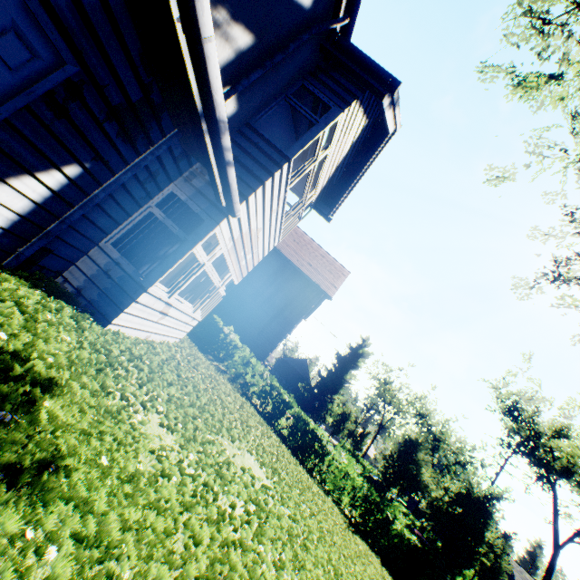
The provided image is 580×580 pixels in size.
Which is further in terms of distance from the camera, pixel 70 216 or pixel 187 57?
pixel 70 216

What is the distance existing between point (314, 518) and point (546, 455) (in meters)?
36.0

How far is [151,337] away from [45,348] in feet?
12.4

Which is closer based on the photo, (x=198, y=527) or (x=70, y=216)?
(x=198, y=527)

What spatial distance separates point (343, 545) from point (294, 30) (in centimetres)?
1172

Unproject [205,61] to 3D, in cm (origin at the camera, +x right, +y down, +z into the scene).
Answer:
(-65, -176, 223)

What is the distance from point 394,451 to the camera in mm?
21906

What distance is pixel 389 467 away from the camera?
22.0m

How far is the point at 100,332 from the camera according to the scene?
430 cm

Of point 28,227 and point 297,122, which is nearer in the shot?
point 28,227

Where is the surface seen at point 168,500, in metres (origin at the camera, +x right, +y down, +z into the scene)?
(-1.24, 2.14, 2.94)

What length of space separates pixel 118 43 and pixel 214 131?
137 centimetres

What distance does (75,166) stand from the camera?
11.7 ft

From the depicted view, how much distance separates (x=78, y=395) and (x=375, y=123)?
30.5ft

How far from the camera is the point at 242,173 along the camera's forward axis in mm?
5367

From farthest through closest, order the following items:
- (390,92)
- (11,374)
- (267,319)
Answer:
(267,319)
(390,92)
(11,374)

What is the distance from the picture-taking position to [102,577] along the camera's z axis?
72.0 inches

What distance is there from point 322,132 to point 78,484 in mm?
6212

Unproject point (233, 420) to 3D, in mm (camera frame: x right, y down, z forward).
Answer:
(-1482, 3426, 7586)

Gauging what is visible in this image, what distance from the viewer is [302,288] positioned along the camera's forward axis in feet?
60.3

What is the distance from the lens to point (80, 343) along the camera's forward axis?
3.55m

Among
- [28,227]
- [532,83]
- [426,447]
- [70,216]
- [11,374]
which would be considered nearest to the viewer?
[11,374]

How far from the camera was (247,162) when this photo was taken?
5.43 metres
